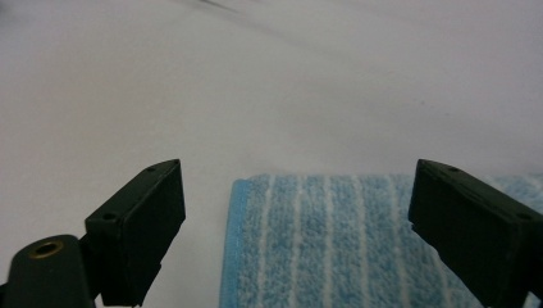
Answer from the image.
Prompt: Compare the depth of the spot at pixel (x=137, y=249) and the spot at pixel (x=235, y=49); which is closer to the camera? Tell me briefly.
Response: The spot at pixel (x=137, y=249).

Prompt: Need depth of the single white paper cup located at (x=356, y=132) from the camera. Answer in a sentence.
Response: I don't see the single white paper cup anywhere in the frame.

Prompt: What distance separates the spot at pixel (x=272, y=240) from the camera? Tell me briefly.
Response: Somewhere near 12.3 centimetres.

Prompt: Give the pixel coordinates of the blue striped cloth.
Response: (x=333, y=244)

